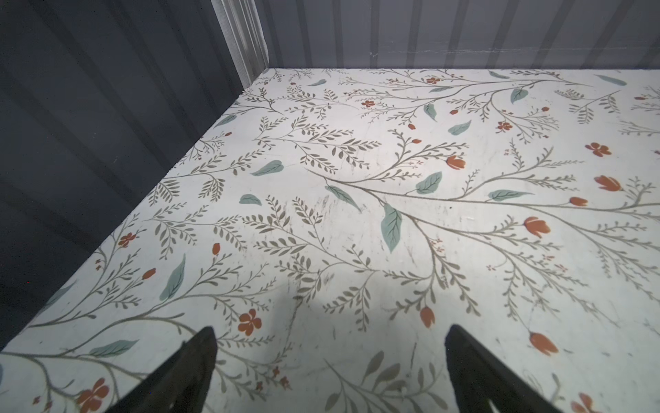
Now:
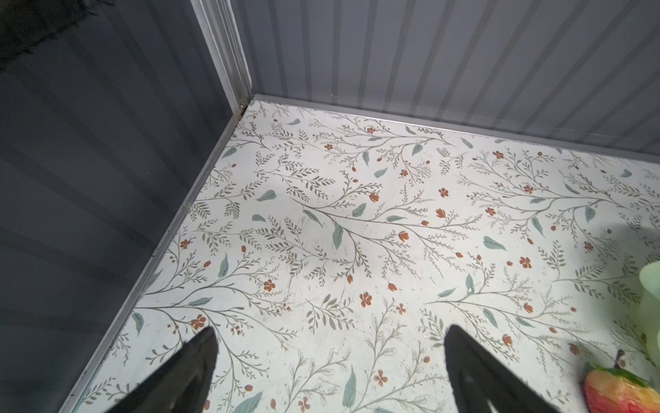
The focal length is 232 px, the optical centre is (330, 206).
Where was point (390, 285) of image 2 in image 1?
[535, 338]
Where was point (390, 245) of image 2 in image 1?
[510, 244]
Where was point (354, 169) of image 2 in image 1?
[412, 127]
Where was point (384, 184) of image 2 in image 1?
[471, 143]
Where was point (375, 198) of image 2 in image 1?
[459, 164]
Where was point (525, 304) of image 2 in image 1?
out of view
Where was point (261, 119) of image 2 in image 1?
[274, 84]
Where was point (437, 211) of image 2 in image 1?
[599, 179]
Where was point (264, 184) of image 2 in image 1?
[267, 153]
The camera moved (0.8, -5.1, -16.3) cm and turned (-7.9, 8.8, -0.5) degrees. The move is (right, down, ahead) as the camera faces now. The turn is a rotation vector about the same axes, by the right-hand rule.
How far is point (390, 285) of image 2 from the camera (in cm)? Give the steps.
Same point in image 1: (535, 338)
Lens distortion: small, but non-square pixels can throw off triangulation
Depth by eye ≈ 31.0 cm
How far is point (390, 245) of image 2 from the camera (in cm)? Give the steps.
Same point in image 1: (510, 244)
Lens distortion: small
With the camera's turn undone = (510, 244) rotated by (7.9, -8.8, 0.5) degrees = (457, 211)
Disparity in x = 457 - 390 = 67 px
Pixels from centre = 457 - 330 = 127 px
Depth = (focal length · move right - pixels from centre · move ahead) / disparity = (232 · 0.8 - 127 · (-16.3)) / 67 = (185.6 - (-2070.1)) / 67 = 2255.7 / 67 = 33.7 cm
